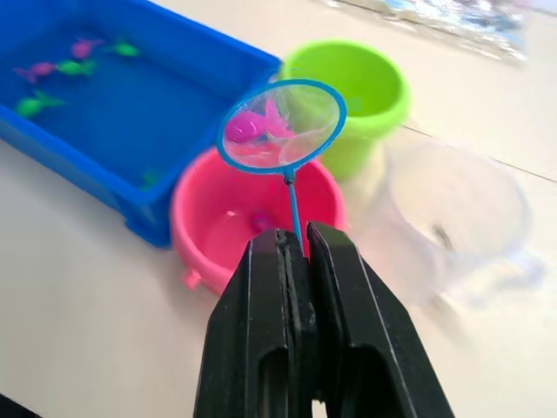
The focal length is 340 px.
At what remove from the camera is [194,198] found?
0.24 metres

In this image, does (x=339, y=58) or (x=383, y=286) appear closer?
(x=383, y=286)

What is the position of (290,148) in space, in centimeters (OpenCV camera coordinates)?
(0.6, -3.1, 18.4)

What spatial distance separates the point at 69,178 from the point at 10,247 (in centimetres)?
7.1

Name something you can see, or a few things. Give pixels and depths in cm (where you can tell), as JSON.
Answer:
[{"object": "net", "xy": [280, 124]}, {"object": "pink fish", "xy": [251, 128], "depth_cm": 19.6}]

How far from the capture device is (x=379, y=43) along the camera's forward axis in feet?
1.55

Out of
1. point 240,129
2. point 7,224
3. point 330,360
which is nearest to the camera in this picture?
point 330,360

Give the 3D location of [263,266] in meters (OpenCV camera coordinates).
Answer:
(-0.003, 0.012, 0.068)

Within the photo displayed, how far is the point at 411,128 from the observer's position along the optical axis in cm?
38.3

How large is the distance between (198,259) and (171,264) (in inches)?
2.97

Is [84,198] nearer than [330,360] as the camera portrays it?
No

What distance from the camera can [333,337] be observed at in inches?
2.35

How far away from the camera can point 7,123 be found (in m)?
0.27

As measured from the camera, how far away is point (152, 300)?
25.8cm

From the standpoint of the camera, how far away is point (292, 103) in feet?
0.63

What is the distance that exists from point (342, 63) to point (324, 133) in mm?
161

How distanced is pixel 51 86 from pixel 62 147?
5.88 inches

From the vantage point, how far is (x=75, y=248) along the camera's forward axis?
27.5 cm
